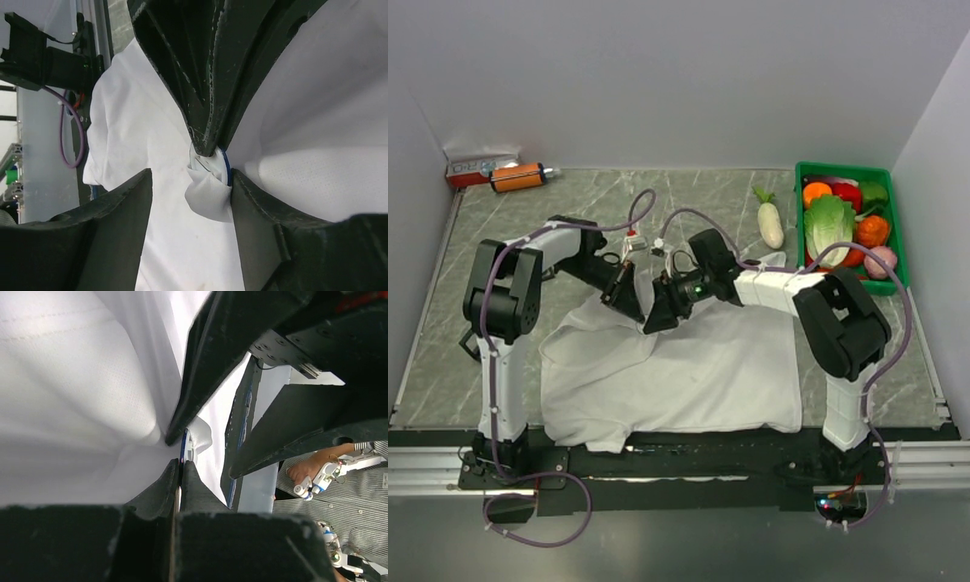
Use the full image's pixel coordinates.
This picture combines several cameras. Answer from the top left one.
I need the approach-axis distance from the fingertips to the garment @ (315, 121). Tell me briefly. -> 38 mm.
Estimate how far from the lens the brooch @ (226, 164) is. Tell me briefly. -> It's 131 mm away.
Where does the garment @ (315, 121) sit laterally compared with the fingertips? Tell me briefly. -> Maybe 87 mm right.
